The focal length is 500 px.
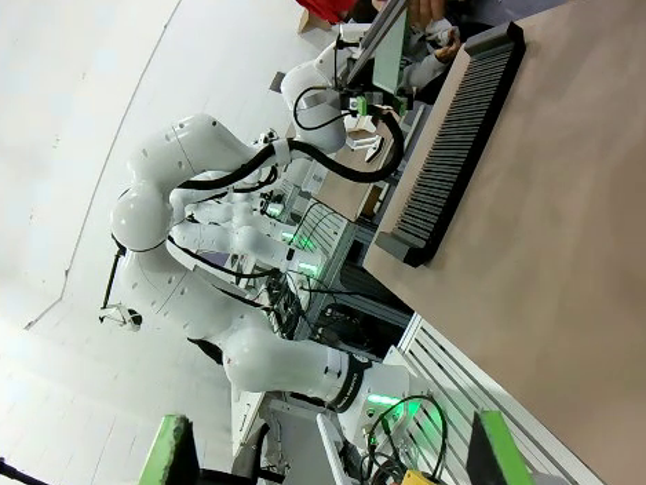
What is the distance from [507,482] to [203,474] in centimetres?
263.5

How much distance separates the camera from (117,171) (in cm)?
480.5

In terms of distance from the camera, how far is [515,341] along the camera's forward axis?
21.67 inches

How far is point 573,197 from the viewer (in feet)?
1.79

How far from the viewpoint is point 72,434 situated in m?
3.05

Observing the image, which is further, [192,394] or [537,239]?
[192,394]

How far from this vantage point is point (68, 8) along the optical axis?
4.29 m

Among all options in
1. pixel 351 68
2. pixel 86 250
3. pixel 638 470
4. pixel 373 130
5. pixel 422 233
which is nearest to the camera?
pixel 638 470

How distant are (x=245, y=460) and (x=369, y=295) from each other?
130.6 cm

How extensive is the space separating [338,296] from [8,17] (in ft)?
15.64

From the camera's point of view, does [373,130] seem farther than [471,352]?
Yes

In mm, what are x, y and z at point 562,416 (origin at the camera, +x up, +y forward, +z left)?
(-168, 429, -238)

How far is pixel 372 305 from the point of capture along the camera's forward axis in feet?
6.90

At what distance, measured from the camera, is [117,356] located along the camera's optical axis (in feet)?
14.80

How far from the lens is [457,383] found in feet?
2.85

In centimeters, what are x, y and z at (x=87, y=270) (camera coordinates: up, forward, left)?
(-27.1, 489.6, 251.7)

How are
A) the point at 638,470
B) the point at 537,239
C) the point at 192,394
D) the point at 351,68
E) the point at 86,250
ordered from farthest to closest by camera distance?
the point at 86,250
the point at 192,394
the point at 351,68
the point at 537,239
the point at 638,470

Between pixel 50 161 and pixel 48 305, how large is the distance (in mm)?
1506

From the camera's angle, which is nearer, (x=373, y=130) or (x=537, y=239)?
(x=537, y=239)

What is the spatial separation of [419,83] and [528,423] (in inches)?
78.15

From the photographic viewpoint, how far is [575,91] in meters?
0.62

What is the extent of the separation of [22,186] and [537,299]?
5.33m

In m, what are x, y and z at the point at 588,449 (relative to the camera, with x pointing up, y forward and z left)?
(-0.184, 0.379, -0.244)
